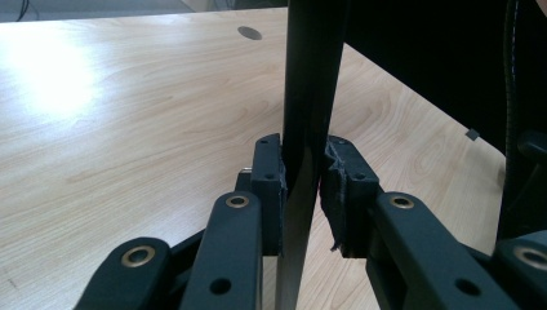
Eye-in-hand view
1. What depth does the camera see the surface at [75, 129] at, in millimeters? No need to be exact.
266
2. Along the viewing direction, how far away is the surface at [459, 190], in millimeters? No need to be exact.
422
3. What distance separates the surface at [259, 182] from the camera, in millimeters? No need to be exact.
79
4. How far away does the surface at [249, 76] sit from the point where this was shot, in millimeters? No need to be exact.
432
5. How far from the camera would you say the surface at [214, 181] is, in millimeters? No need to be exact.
282
